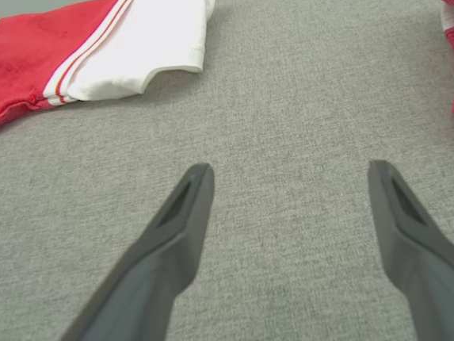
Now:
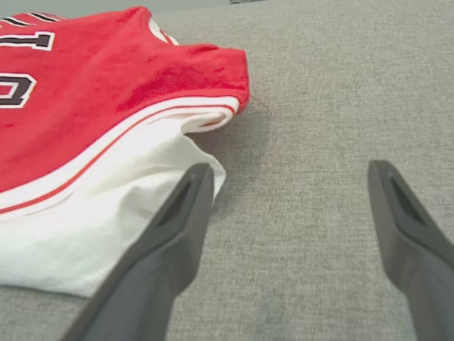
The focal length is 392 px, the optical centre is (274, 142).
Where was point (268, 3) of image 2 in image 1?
out of view
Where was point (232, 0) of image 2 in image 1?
hidden
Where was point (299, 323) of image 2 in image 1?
[104, 257]
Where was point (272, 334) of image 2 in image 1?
[82, 269]
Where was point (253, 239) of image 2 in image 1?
[74, 203]
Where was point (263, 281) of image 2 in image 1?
[79, 233]
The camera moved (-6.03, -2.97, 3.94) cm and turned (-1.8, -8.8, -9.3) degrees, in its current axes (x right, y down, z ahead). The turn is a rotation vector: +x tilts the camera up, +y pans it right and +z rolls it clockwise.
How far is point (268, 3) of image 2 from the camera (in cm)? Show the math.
Same point in image 1: out of view, so can't triangulate
Depth: about 34.8 cm
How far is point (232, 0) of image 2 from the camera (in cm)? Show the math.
Same point in image 1: hidden, so can't triangulate
Depth: about 69.4 cm
